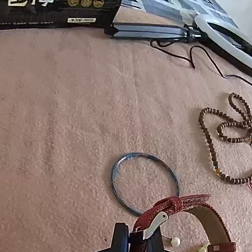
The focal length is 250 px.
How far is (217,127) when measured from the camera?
0.33m

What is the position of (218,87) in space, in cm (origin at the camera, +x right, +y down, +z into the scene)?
(15.6, -6.8, 40.4)

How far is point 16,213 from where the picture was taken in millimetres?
178

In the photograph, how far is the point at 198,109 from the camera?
1.123ft

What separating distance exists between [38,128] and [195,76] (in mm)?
271

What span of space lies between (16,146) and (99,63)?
170mm

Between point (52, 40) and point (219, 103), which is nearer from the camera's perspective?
point (52, 40)

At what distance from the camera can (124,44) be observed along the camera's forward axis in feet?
1.28

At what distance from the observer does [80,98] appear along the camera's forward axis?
281 mm

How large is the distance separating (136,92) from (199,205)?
214mm

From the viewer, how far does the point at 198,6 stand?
0.77 meters

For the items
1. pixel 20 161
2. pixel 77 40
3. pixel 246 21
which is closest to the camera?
pixel 20 161

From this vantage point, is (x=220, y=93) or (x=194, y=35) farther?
(x=194, y=35)

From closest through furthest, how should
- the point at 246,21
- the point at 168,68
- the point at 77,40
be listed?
the point at 77,40 < the point at 168,68 < the point at 246,21

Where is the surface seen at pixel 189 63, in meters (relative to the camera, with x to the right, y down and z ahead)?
(0.109, -0.112, 0.423)

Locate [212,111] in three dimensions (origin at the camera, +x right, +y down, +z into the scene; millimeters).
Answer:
(122, -23, 345)

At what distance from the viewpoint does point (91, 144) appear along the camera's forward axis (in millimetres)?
245

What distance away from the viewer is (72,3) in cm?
34.5

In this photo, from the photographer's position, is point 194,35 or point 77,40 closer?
point 77,40

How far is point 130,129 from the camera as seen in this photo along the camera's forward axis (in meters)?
0.27

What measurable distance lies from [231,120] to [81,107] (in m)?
0.22

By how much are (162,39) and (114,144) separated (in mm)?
265

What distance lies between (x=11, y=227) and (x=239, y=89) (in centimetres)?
42.3
